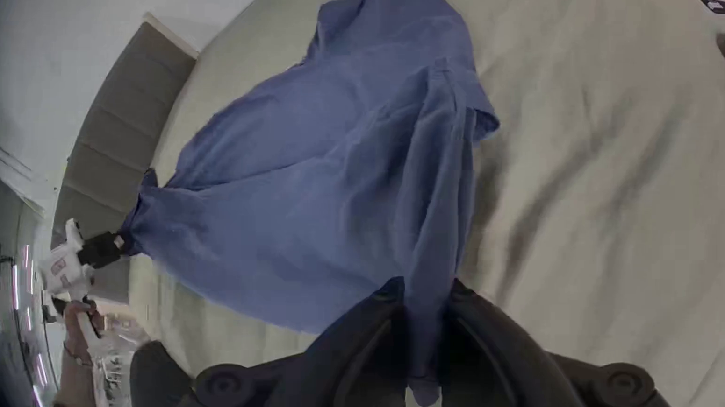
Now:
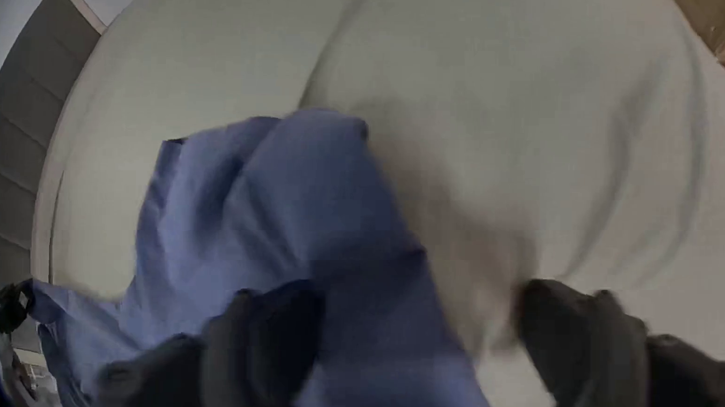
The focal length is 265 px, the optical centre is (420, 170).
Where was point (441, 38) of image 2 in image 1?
out of view
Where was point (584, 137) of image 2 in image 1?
out of view
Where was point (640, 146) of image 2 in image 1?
out of view
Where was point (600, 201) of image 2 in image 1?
[505, 5]
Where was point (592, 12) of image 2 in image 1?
out of view
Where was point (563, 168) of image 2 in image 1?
[488, 0]
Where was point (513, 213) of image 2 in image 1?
[468, 14]
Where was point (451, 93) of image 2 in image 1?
out of view
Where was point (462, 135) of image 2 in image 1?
[450, 2]
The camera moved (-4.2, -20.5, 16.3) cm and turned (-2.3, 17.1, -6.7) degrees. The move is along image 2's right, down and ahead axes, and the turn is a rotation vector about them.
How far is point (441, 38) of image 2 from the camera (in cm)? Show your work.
In image 1: out of view, so can't triangulate
Depth by eye ≈ 13.8 cm
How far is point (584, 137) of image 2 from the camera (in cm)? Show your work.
In image 1: out of view, so can't triangulate
Depth by eye ≈ 11.5 cm
